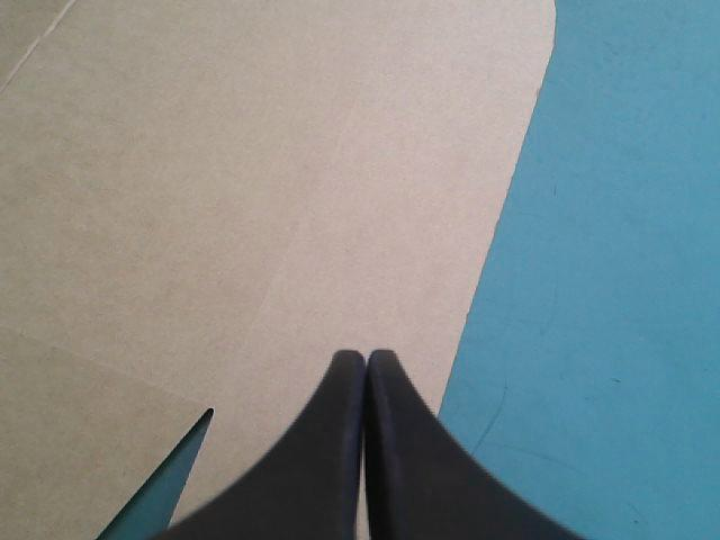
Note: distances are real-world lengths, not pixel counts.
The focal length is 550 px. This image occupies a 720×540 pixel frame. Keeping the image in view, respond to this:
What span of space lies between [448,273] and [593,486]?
0.120 meters

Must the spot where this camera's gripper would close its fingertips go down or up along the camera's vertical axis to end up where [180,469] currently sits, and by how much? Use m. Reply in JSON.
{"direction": "down", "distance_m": 0.068}

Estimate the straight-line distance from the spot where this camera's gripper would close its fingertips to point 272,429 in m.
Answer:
0.153

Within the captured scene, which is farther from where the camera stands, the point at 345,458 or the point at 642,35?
the point at 642,35

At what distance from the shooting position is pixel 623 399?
276 mm

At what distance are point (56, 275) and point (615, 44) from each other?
0.352 metres

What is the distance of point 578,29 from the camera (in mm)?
358

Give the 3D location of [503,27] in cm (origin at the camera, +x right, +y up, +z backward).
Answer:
(9.2, 13.7, -35.5)

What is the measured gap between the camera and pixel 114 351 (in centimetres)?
26.8

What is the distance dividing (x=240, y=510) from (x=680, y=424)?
0.276m

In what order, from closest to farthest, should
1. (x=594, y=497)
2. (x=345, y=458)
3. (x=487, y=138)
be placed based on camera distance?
1. (x=345, y=458)
2. (x=594, y=497)
3. (x=487, y=138)

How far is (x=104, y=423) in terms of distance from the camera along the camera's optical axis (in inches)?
10.06

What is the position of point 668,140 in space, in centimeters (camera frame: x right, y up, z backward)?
(18.3, 6.1, -33.2)

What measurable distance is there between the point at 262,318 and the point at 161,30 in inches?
7.43

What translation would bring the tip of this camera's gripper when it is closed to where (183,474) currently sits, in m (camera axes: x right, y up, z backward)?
(-0.078, -0.069, -0.124)

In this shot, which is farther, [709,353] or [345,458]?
[709,353]

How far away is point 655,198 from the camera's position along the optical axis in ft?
1.042

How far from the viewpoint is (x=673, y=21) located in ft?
1.196

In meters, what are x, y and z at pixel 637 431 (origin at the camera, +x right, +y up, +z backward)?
(0.135, -0.091, -0.272)

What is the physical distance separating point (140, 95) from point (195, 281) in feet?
0.387

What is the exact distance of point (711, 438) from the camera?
27.2 cm

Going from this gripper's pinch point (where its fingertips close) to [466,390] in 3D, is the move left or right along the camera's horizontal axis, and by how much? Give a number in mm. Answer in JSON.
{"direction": "right", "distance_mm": 51}

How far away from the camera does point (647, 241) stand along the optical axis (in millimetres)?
308

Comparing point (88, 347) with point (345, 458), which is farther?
point (88, 347)

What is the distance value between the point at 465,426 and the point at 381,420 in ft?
0.633

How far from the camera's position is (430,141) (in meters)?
0.321

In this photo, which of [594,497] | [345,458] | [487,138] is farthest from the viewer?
[487,138]
